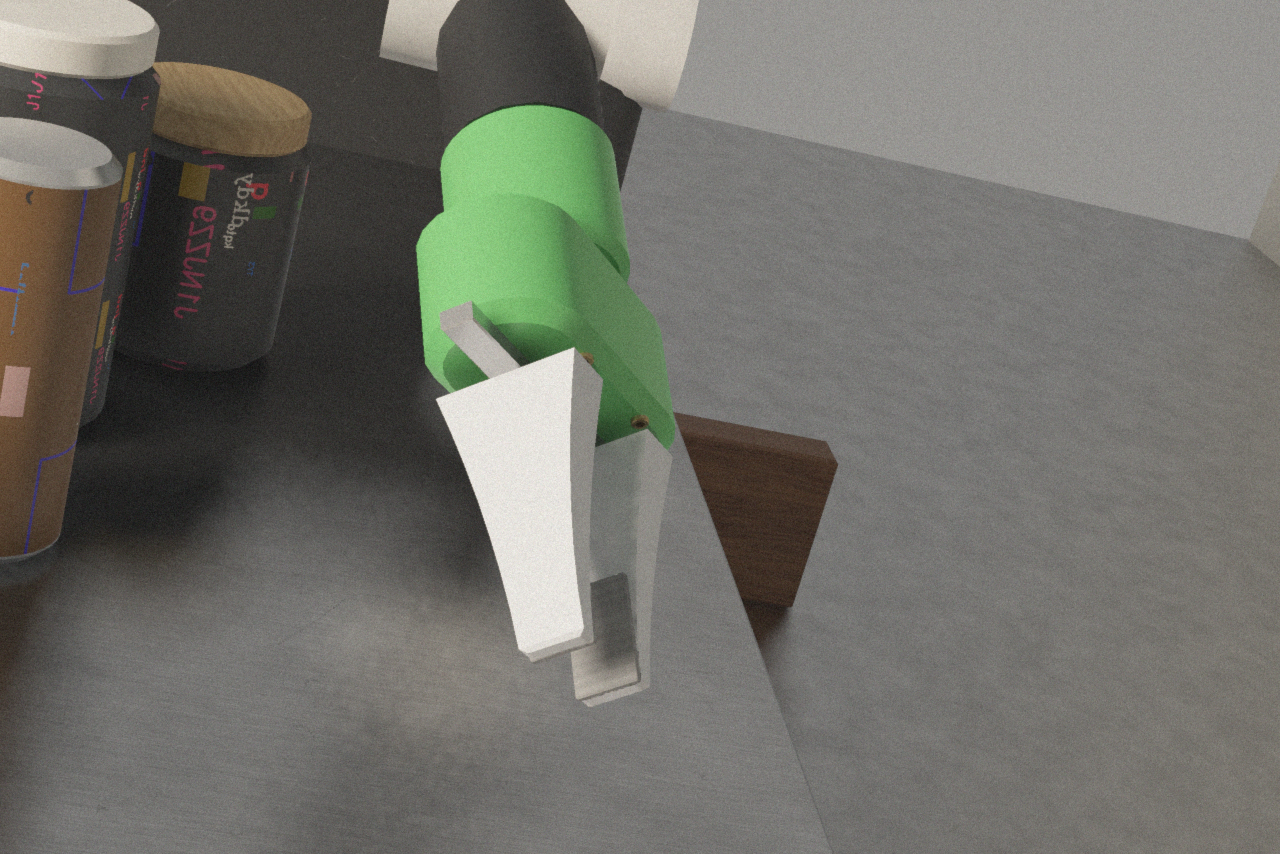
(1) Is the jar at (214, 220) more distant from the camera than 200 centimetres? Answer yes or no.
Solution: no
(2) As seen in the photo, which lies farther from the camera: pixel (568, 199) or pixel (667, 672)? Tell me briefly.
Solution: Pixel (667, 672) is the more distant one.
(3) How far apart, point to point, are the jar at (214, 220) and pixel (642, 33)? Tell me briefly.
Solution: approx 19.9 centimetres
